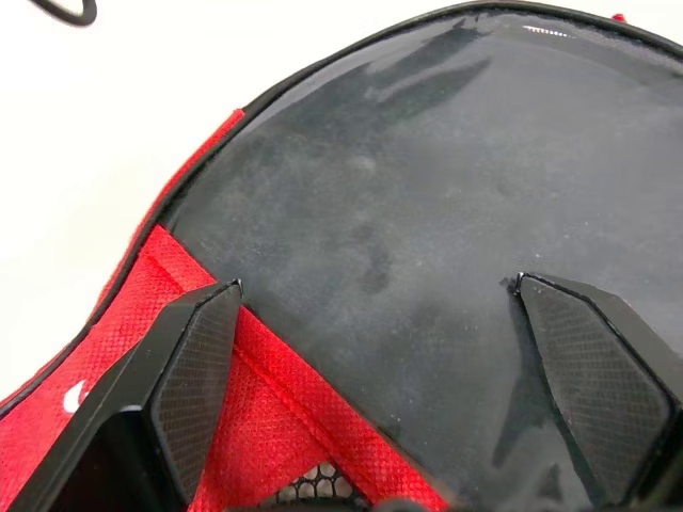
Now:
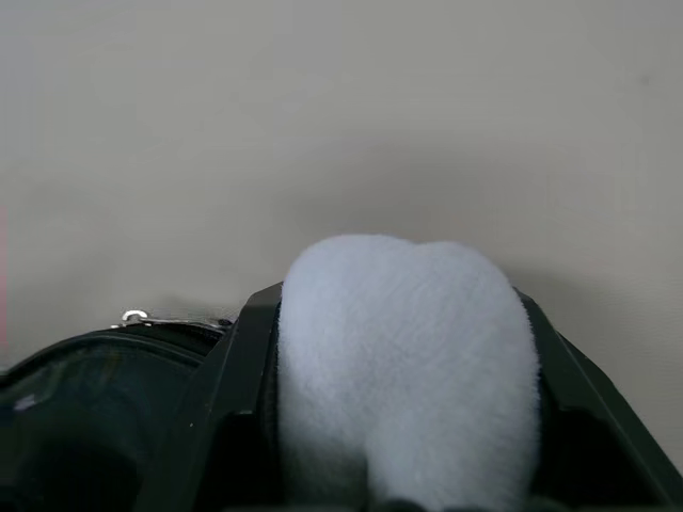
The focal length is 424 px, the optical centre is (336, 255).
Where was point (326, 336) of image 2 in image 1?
out of view
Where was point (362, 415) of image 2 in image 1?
out of view
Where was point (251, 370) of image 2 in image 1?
on the gripper
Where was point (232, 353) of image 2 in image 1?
on the gripper
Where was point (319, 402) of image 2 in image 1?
out of view
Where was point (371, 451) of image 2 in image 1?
out of view
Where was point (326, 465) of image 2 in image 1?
out of view
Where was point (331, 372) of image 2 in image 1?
out of view
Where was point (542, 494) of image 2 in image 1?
on the gripper
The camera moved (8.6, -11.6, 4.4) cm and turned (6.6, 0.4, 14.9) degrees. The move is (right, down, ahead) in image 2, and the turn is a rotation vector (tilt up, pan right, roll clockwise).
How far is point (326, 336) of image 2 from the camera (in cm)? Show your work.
Match in image 1: out of view, so can't triangulate
Depth ≈ 6.3 cm
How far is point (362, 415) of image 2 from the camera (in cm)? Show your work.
Match in image 1: out of view, so can't triangulate
Depth ≈ 6.0 cm
